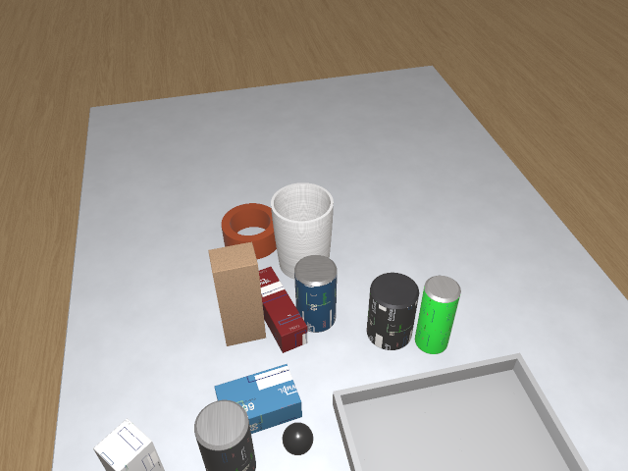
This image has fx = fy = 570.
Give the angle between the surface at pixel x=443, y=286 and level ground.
0 deg
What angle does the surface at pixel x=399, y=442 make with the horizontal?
0 deg
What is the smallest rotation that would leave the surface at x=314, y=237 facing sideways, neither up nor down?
2 deg
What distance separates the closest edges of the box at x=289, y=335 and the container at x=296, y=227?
2.8 centimetres
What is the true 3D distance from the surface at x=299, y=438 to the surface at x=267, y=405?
6.5 centimetres
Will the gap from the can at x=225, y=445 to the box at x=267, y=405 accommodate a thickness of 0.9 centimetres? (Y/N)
N
